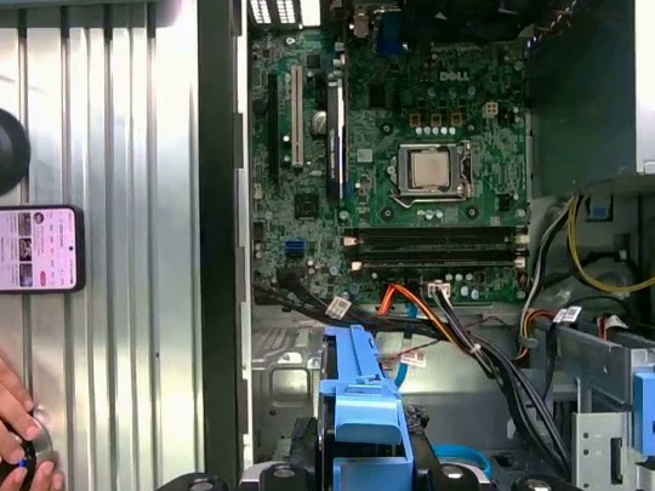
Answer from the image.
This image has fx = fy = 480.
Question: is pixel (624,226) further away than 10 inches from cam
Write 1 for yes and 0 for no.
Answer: 1

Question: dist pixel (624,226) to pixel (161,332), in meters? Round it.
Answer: Roughly 0.44 meters

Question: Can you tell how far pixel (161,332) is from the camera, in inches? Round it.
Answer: Roughly 17 inches

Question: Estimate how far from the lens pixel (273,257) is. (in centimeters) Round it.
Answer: Roughly 42 centimeters

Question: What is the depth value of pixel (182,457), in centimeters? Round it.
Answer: Roughly 44 centimeters

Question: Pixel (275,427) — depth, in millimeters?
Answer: Roughly 435 millimeters

